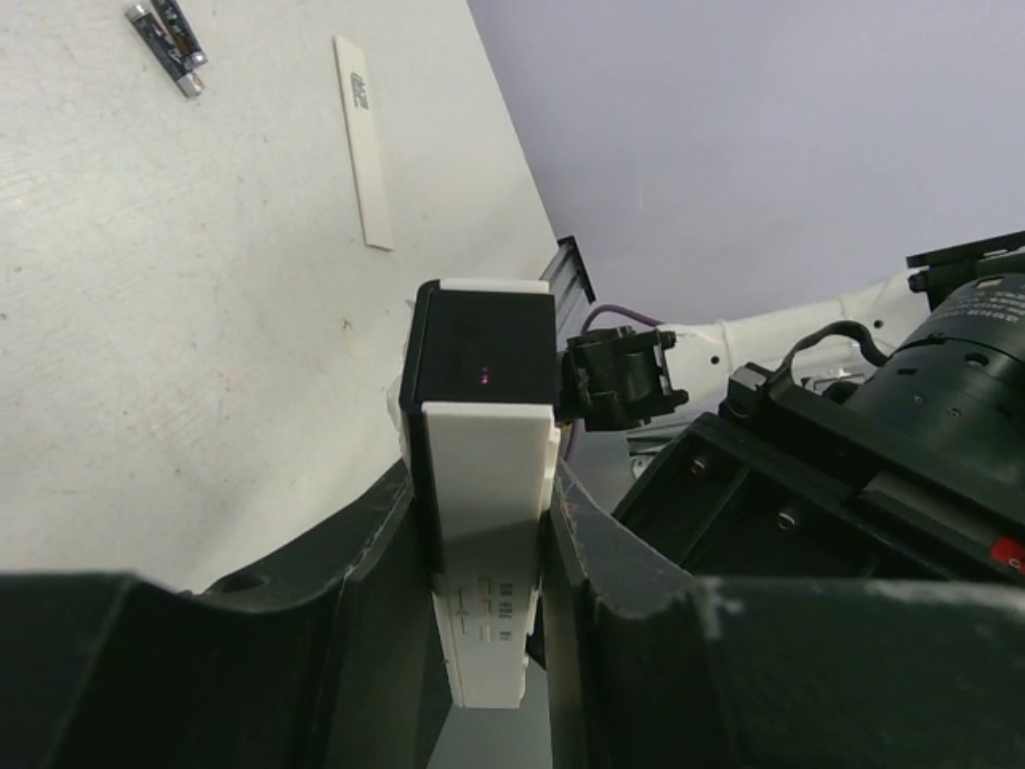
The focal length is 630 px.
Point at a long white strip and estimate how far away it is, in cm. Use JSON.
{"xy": [364, 141], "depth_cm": 44.2}
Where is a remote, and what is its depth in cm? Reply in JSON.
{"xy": [481, 465], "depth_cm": 9.6}
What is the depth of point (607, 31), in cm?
65.5
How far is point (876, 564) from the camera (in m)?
0.154
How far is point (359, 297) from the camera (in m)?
0.411
